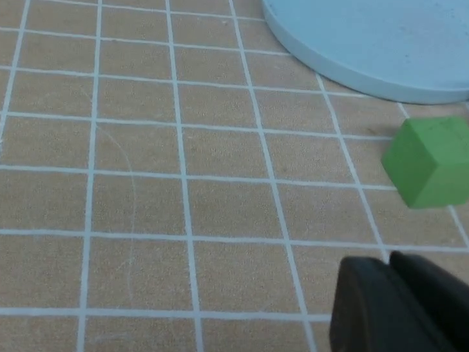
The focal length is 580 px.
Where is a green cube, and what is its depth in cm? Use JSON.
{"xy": [436, 162], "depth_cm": 28.5}
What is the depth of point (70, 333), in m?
0.23
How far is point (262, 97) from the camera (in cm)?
35.3
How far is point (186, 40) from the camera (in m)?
0.38
